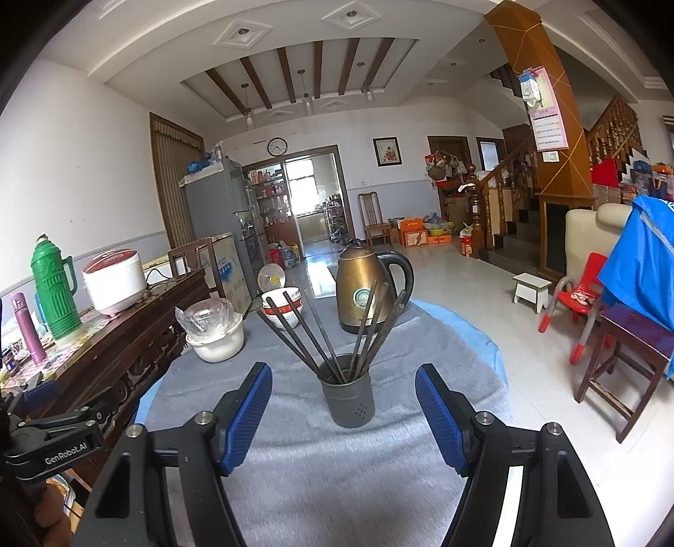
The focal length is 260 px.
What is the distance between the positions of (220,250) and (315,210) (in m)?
2.900

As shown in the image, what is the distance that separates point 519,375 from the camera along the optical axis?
42.19 inches

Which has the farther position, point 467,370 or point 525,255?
point 525,255

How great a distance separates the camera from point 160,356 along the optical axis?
658 millimetres

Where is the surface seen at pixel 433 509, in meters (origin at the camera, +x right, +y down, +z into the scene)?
(0.110, 0.254, 0.217)

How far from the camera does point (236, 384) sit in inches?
21.24

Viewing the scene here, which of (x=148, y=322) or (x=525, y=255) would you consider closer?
(x=148, y=322)

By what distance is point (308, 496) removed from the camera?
0.877 feet

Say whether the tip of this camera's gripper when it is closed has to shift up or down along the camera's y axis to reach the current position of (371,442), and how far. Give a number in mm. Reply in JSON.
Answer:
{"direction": "down", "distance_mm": 181}

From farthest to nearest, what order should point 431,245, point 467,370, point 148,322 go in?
point 431,245, point 148,322, point 467,370

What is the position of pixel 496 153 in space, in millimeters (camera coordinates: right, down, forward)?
(3444, -3202, 4345)

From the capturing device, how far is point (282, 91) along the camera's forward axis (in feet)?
9.075

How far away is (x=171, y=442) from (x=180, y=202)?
3.296 meters

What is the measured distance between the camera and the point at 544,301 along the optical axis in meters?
1.521

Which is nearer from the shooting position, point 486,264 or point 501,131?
point 486,264

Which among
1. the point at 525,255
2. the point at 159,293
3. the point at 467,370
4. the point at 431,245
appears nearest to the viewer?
the point at 467,370

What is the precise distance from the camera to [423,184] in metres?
4.524

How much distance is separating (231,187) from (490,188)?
312.9 centimetres

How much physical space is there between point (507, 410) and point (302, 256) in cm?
458.2

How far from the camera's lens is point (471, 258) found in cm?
302.7

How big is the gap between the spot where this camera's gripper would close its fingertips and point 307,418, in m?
0.342

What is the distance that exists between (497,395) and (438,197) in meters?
5.075

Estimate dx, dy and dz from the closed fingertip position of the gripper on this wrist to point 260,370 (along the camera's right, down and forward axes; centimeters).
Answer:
(-3.6, -0.4, -2.2)

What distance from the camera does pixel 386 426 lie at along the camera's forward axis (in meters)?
0.367

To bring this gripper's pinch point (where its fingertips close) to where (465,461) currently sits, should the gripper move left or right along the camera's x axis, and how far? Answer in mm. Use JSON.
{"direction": "right", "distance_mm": 37}

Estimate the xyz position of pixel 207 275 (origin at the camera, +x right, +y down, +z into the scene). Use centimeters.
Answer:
(-94.8, -15.2, 167.0)

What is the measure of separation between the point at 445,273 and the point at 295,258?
265.5cm
